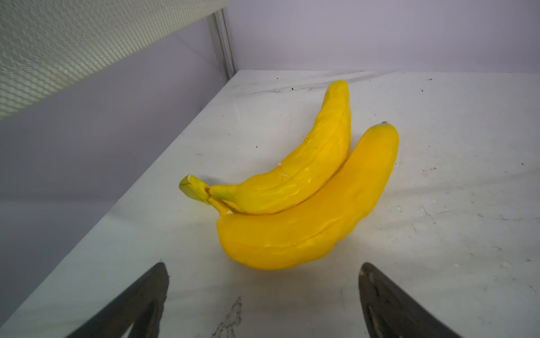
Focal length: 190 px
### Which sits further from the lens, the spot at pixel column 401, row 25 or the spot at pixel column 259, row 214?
The spot at pixel column 401, row 25.

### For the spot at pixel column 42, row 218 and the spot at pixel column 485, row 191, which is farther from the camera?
The spot at pixel column 42, row 218.

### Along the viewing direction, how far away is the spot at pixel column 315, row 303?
135 millimetres.

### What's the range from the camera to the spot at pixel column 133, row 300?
71 millimetres.

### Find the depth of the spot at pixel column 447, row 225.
155 millimetres.

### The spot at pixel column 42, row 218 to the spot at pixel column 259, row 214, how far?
237 millimetres.

